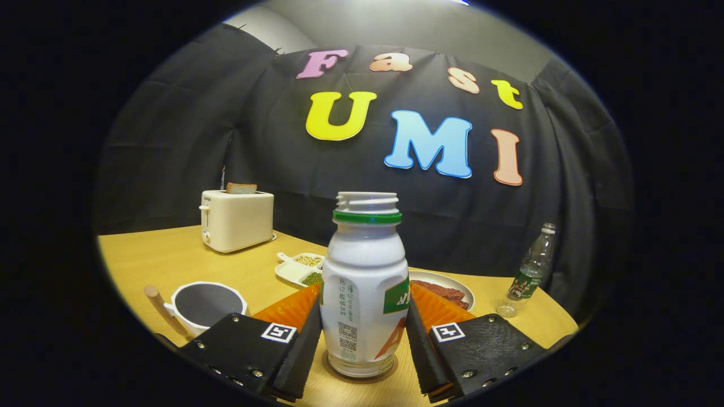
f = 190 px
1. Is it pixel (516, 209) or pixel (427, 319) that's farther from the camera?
Pixel (516, 209) is further.
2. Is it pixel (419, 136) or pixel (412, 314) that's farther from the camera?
Pixel (419, 136) is further.
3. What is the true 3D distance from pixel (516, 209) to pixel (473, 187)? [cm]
approx 21.0 cm
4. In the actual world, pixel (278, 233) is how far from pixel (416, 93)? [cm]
Estimated: 80.4 cm.
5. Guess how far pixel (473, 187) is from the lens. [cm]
55.4 cm.
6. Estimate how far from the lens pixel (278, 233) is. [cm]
It's roughly 62.0 cm from the lens.
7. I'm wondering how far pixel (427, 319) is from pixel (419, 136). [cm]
Straight line: 63.7 cm.
